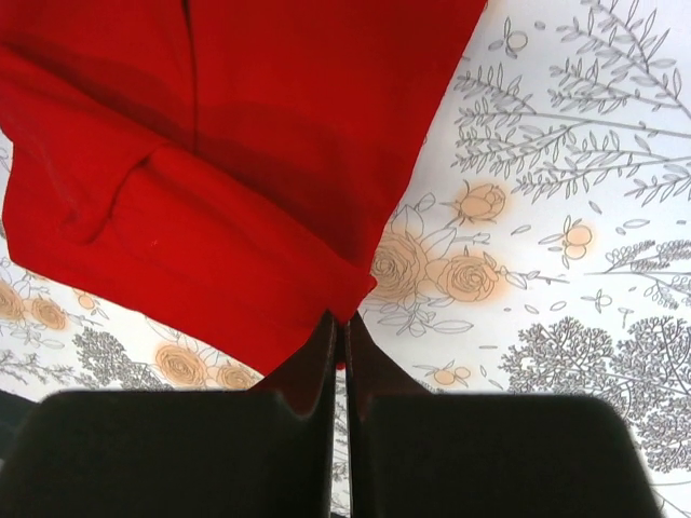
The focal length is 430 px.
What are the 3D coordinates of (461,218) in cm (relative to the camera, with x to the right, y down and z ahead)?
(5.3, -2.1, 19.4)

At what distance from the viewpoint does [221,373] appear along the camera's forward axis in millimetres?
287

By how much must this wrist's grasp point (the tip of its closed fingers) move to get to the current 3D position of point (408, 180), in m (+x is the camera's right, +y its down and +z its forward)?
(0.029, -0.056, 0.037)

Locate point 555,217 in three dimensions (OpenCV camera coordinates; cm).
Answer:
(9.1, -2.0, 18.3)

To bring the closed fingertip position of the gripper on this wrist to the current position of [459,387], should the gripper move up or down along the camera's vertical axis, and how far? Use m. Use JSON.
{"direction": "down", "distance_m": 0.052}

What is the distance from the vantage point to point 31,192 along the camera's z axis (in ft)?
0.752

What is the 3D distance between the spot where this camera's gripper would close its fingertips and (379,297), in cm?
7.9

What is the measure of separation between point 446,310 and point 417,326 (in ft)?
0.063

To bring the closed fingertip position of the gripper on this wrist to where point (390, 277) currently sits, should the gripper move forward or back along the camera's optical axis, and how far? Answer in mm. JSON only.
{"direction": "forward", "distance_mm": 69}

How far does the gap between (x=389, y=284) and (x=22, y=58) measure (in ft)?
0.661

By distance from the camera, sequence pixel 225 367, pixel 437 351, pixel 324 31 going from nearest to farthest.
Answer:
pixel 324 31 → pixel 437 351 → pixel 225 367

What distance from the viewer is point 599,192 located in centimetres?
17.4

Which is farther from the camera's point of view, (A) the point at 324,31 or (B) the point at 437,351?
(B) the point at 437,351

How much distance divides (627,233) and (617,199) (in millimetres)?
17

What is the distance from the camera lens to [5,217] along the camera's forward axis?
240 millimetres

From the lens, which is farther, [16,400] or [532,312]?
[16,400]

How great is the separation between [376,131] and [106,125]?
0.116 meters

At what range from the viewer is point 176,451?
0.031 m

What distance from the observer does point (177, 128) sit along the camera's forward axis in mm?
195

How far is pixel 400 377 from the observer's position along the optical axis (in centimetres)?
8.8

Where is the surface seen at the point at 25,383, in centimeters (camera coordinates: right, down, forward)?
(-27.2, 10.2, 35.6)

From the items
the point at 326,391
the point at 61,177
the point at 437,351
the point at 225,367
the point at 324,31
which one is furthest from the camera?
the point at 225,367

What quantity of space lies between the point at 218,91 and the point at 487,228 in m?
0.134

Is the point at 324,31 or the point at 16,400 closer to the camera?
the point at 324,31

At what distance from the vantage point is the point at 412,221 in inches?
7.89

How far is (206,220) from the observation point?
17.9 centimetres

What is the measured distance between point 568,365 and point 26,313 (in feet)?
1.187
